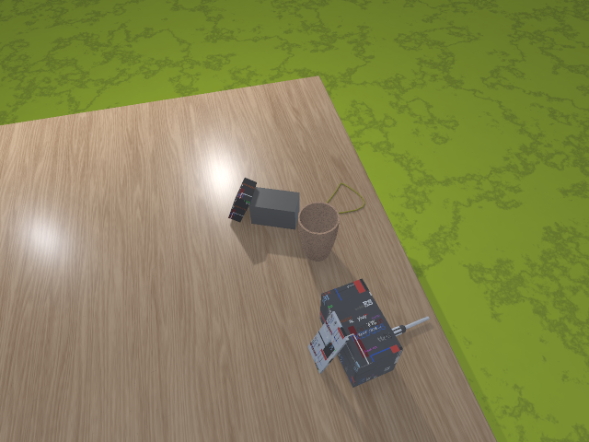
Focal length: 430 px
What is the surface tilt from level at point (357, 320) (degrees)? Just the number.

0

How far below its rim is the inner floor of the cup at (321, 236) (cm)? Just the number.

9.7

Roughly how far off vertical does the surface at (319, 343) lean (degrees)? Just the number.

22

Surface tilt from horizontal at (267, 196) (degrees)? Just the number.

0

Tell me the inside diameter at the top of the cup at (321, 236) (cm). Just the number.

6.7

